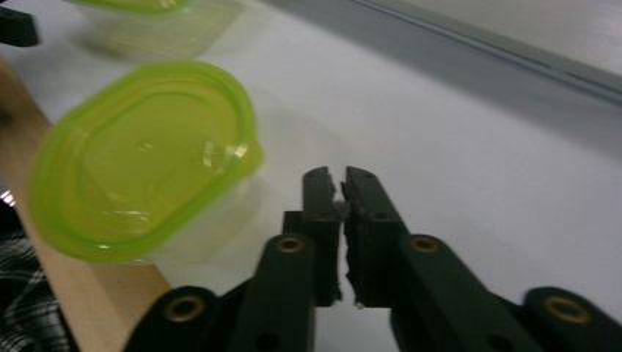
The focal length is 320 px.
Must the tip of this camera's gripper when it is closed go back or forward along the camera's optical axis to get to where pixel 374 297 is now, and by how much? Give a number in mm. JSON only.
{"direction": "back", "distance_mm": 34}

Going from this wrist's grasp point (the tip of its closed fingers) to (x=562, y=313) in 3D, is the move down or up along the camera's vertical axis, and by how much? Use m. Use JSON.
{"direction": "down", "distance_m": 0.017}

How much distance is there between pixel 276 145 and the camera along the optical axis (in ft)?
0.687

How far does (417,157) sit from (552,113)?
85 millimetres

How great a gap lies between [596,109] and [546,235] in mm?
91

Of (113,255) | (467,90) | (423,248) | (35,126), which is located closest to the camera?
(423,248)

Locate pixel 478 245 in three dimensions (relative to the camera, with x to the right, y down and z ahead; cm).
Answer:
(8.4, 3.5, 15.8)

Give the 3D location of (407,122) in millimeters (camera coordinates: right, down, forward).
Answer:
(61, -34, 202)

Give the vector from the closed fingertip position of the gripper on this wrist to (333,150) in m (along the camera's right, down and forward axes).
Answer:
(0.006, -0.022, 0.088)

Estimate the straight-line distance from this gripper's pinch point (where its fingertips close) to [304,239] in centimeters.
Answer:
4.1

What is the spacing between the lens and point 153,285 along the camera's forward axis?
0.582 ft

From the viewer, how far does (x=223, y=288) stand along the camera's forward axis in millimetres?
168

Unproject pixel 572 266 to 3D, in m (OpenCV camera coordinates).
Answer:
(0.122, 0.042, 0.147)

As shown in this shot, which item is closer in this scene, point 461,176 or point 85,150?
point 85,150

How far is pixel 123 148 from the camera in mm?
159

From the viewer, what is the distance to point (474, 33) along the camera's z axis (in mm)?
216

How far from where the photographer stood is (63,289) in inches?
7.46

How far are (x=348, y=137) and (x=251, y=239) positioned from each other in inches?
3.42

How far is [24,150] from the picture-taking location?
26.4 cm

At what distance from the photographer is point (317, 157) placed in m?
0.200

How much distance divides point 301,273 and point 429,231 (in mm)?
121

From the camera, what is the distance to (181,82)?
0.165 m

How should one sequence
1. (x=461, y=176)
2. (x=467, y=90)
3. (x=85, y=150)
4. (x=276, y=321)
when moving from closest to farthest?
(x=276, y=321)
(x=85, y=150)
(x=461, y=176)
(x=467, y=90)

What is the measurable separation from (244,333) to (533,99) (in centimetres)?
22.1

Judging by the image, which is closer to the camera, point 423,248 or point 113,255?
point 423,248

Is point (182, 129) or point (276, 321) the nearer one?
point (276, 321)

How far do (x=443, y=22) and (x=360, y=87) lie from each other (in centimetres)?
7.7
